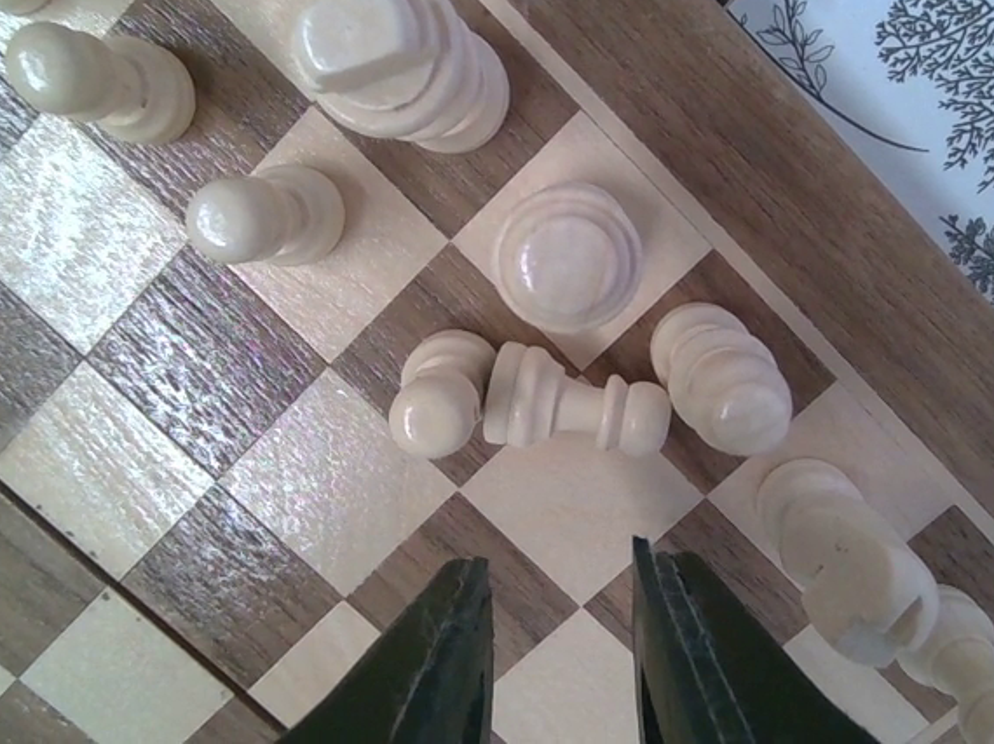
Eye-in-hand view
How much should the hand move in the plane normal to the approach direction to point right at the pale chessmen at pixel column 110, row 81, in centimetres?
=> 6.4 centimetres to the left, 5.9 centimetres up
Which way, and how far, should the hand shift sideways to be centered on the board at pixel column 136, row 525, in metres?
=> 0.079 metres to the left
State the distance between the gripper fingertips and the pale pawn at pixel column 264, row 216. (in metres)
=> About 0.064 metres
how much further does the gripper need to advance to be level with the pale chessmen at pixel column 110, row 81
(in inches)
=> About 1.2 inches
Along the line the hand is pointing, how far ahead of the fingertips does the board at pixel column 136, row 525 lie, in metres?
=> About 0.031 metres
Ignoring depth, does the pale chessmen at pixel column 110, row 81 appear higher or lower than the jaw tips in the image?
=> Higher
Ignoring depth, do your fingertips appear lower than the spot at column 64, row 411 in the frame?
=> Yes
